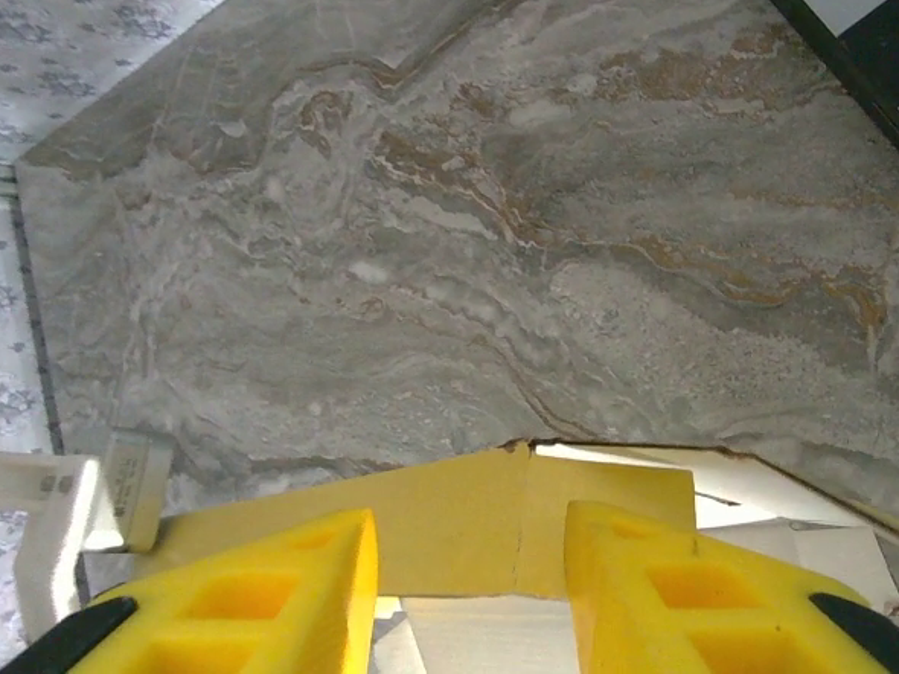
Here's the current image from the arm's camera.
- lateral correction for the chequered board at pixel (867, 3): Right
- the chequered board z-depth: 24.3 cm
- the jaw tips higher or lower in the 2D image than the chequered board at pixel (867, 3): Lower
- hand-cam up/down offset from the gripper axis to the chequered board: 8.2 cm up
